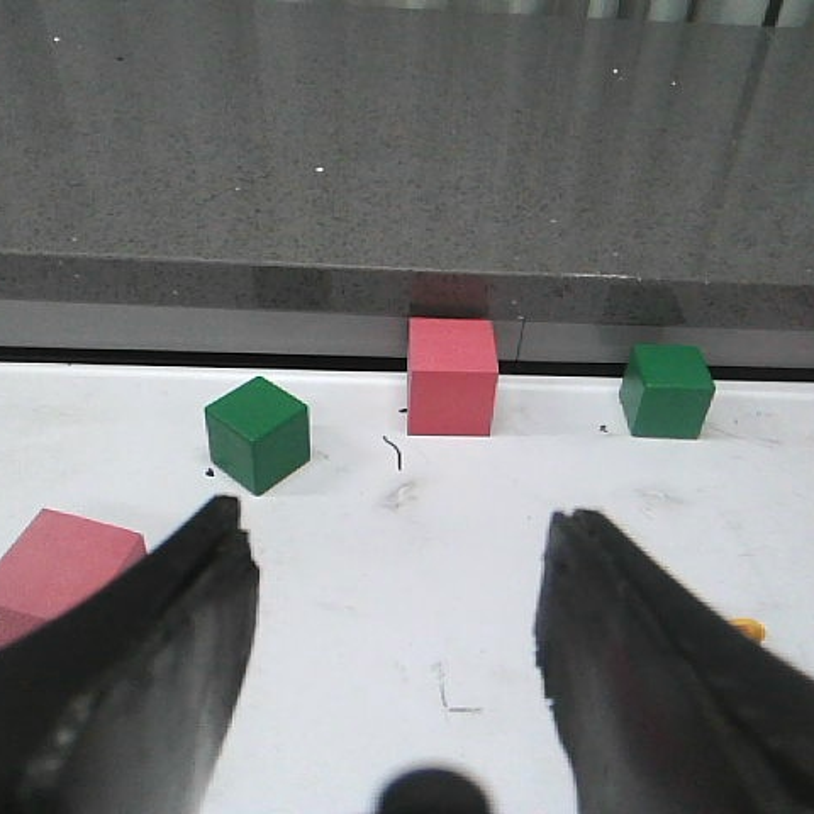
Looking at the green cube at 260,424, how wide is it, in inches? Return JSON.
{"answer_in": 2.8}
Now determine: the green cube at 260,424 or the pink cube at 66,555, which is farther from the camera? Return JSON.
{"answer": "green cube"}
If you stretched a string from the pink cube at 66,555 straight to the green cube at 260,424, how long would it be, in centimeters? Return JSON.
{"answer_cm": 13.8}
